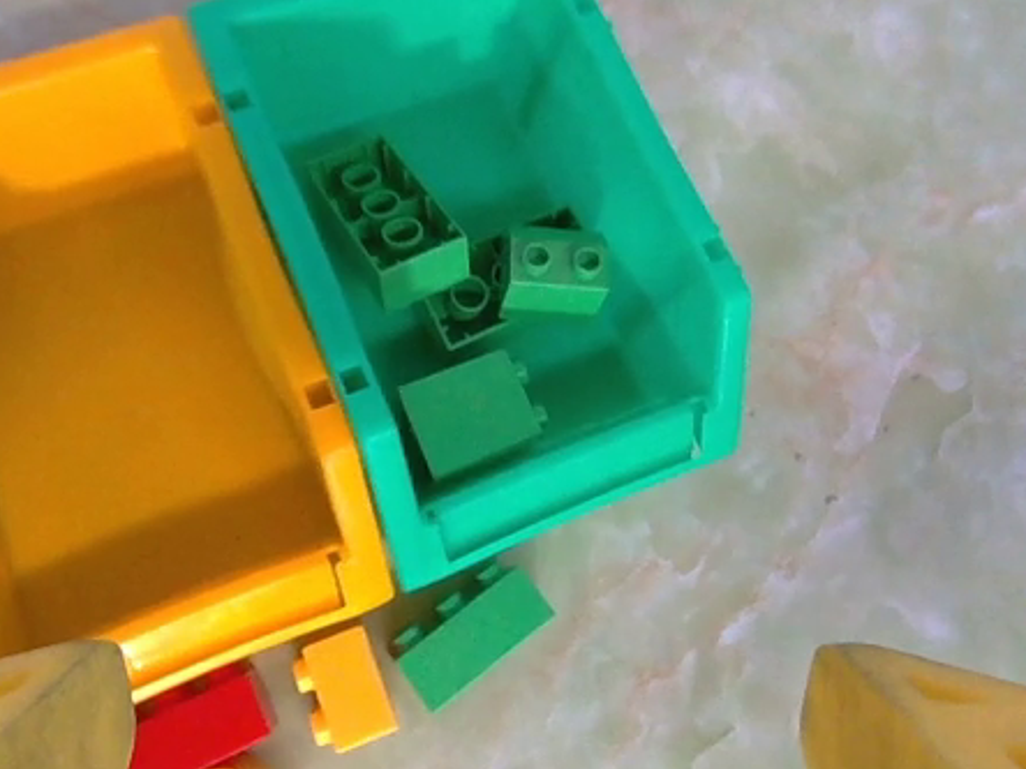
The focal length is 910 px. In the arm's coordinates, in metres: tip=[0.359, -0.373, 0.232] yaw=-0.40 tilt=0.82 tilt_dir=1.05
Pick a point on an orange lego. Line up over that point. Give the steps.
Orange lego: at (354, 717)
Where the gripper would land: (378, 631)
Error right in the picture ≈ -0.007 m
Error up in the picture ≈ -0.025 m
Picture right, in the arm's axes = (cos(yaw), sin(yaw)) = (cos(-0.40), sin(-0.40)) = (0.921, -0.389)
Picture up, in the arm's axes = (-sin(yaw), cos(yaw)) = (0.389, 0.921)
Move = error right × picture right + error up × picture up = -0.007 × (0.921, -0.389) + (-0.025) × (0.389, 0.921) = (-0.016, -0.020) m
New position = tip + move = (0.359, -0.373) + (-0.016, -0.020) = (0.343, -0.393) m
Length of the move = √((-0.016)² + (-0.020)²) = 0.026 m
Already lined up (within 0.02 m)? 0.026 ≥ 0.02, so no
